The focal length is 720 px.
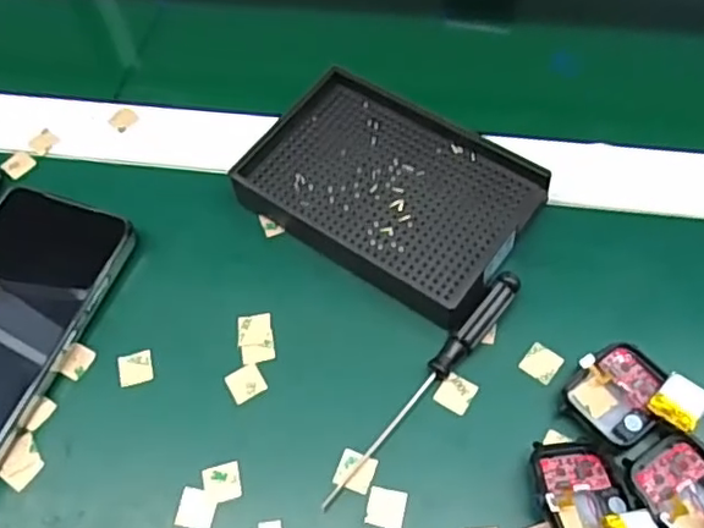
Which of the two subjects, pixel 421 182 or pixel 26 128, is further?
pixel 26 128

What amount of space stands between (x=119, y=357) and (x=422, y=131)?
18.9cm

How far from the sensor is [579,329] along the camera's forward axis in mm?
333

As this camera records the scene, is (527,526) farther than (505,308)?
No

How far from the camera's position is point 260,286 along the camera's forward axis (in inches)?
14.19

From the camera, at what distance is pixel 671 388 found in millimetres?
295

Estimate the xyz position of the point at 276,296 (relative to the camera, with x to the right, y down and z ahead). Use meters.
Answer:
(-0.037, 0.016, 0.356)

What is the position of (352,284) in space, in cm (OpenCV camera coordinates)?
(0.0, 1.0, 35.6)

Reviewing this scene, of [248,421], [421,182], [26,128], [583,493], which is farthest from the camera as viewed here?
[26,128]

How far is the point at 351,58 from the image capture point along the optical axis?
1163 millimetres

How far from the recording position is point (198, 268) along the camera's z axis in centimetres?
37.0

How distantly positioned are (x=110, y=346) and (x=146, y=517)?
84mm

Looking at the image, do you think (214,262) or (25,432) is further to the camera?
(214,262)

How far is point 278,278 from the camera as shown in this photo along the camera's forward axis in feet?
1.187

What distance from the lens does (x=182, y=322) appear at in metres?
0.355

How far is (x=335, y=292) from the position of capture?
1.161ft

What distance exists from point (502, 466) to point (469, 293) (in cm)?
7.7

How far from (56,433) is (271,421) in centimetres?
9.9

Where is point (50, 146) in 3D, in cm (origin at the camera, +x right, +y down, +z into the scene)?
(-17.1, -6.7, 41.9)

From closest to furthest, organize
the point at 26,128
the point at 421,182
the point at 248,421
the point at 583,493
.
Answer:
1. the point at 583,493
2. the point at 248,421
3. the point at 421,182
4. the point at 26,128

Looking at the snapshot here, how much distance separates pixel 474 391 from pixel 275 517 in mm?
101

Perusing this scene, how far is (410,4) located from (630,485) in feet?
3.126

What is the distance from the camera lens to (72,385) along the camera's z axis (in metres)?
0.344
